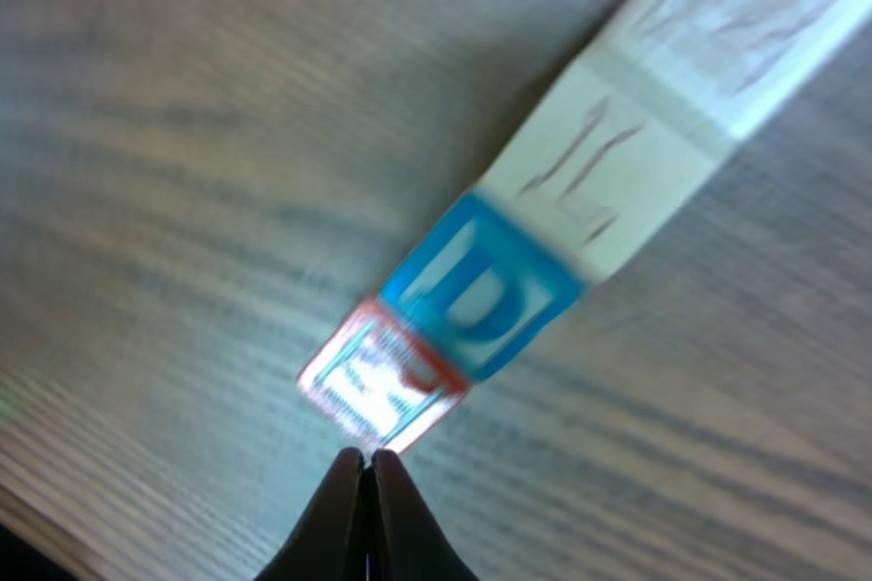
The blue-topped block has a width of 2.9 centimeters.
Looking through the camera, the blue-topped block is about 10.3 centimeters away.
